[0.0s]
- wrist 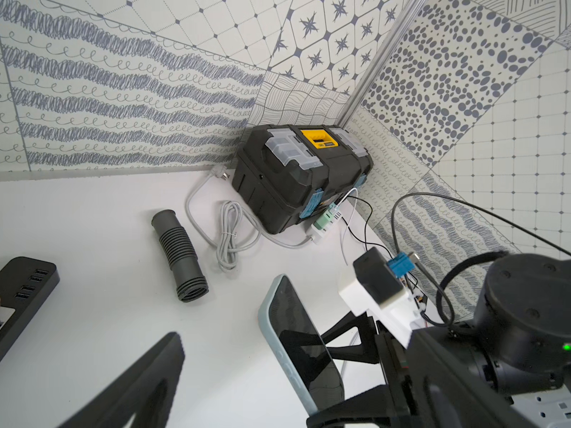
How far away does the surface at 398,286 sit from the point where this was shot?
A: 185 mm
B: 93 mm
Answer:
A
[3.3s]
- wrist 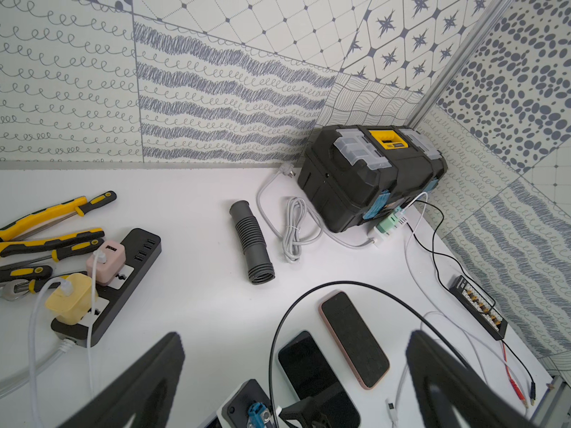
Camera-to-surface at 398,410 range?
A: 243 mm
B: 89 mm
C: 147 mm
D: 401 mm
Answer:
D
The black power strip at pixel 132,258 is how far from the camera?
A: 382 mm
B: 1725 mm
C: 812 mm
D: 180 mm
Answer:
A
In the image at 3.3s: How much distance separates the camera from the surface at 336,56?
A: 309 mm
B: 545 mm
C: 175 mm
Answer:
B
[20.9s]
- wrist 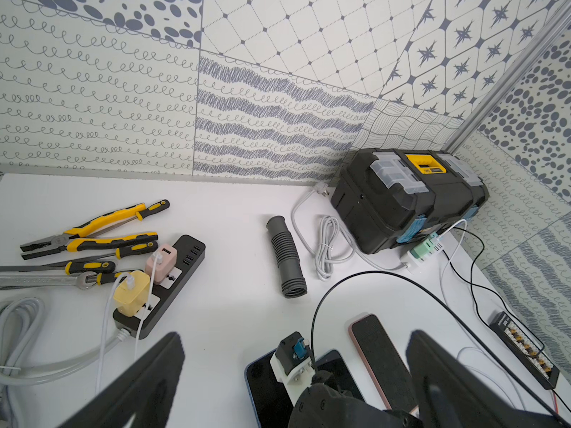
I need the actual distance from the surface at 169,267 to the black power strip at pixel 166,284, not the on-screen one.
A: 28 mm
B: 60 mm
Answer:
A
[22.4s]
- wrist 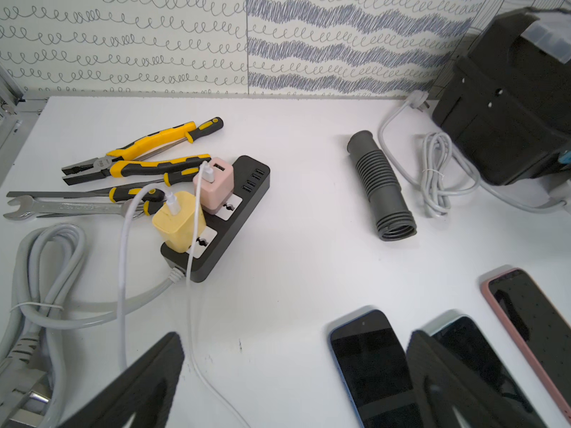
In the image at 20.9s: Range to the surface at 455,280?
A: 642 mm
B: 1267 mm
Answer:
A
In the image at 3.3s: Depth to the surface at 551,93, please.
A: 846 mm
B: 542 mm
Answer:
B
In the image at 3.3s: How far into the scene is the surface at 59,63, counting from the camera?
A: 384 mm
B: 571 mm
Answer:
A
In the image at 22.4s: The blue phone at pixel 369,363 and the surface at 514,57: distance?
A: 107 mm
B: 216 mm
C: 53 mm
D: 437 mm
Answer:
D
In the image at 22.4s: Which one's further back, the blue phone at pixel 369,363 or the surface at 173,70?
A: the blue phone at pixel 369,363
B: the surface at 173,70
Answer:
B
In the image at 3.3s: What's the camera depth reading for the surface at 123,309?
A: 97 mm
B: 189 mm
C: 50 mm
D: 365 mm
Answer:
D
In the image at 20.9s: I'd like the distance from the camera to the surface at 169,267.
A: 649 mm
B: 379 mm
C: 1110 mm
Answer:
B
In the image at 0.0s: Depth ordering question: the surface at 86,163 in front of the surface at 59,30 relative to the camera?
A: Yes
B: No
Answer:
B
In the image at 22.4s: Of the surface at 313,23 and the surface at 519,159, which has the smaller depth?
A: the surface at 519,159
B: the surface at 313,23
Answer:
A
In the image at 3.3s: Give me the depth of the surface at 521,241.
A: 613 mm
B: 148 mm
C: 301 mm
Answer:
A
